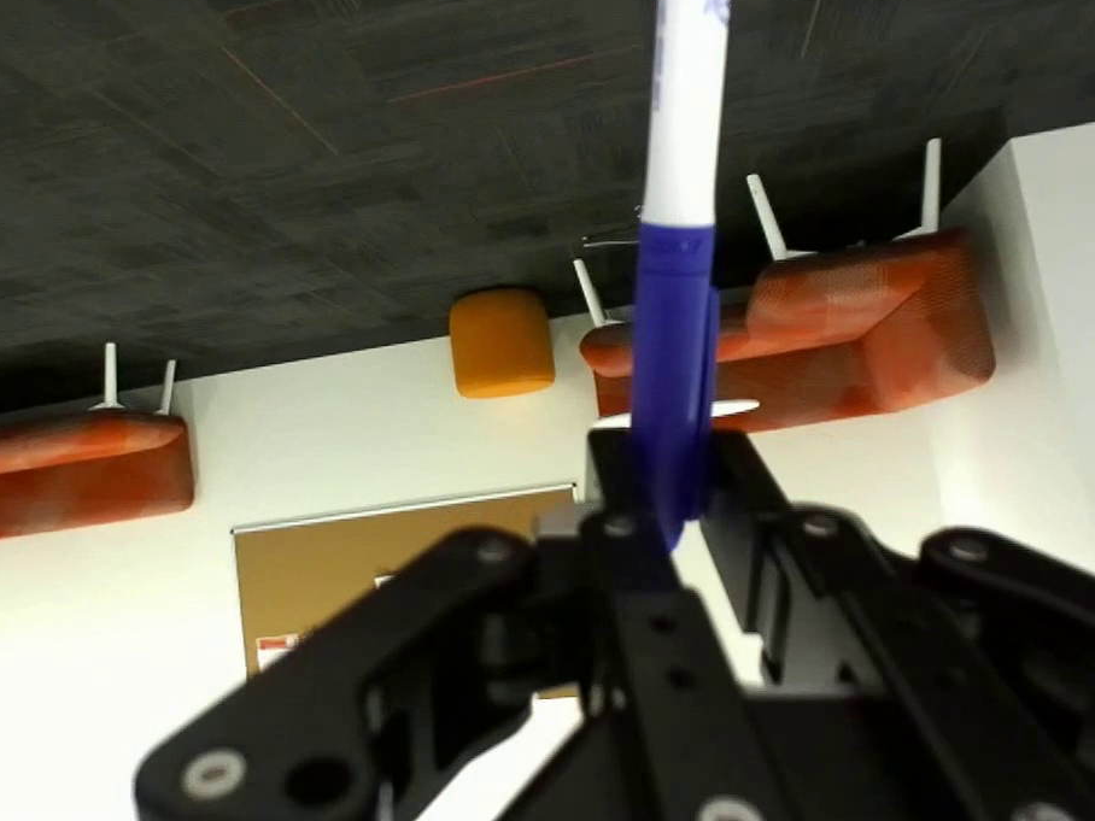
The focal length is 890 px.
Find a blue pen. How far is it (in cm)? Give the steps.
Pixel: (675, 300)
Opposite edges: (641, 248), (713, 251)
Span in the image = √((713 - 641)² + (251 - 248)²) = 72 px
True span ≈ 1.2 cm
Depth = focal length × true span / span in the image = 890 × 1.2 / 72 = 14.8 cm
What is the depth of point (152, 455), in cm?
495.1
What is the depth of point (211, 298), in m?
3.79
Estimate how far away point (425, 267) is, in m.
3.73
